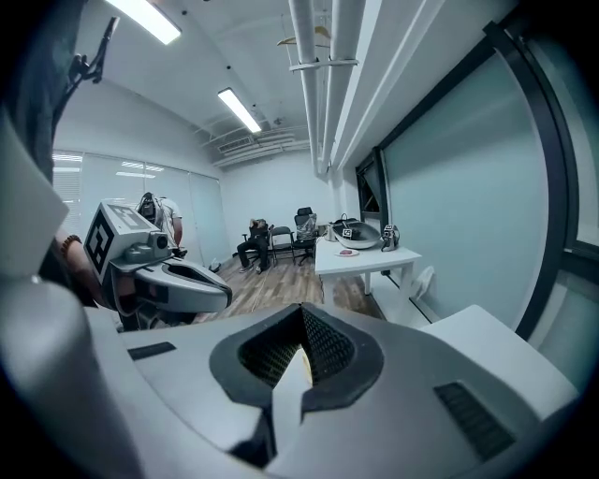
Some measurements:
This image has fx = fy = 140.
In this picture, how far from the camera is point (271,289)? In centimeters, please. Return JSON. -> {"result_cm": 207.1}
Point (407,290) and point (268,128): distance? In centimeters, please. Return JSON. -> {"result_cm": 396.8}
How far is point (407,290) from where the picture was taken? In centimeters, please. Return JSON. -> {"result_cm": 74.4}
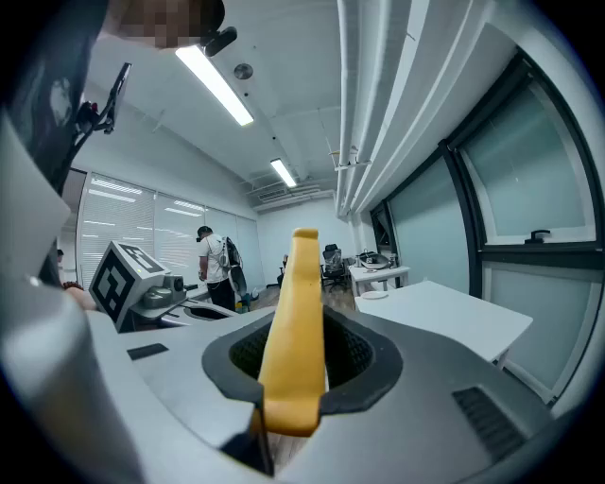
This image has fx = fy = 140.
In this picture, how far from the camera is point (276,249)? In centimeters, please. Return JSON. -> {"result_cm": 483.8}
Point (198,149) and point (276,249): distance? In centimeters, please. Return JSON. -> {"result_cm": 362.7}
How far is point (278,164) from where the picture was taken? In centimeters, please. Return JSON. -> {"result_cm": 257.7}
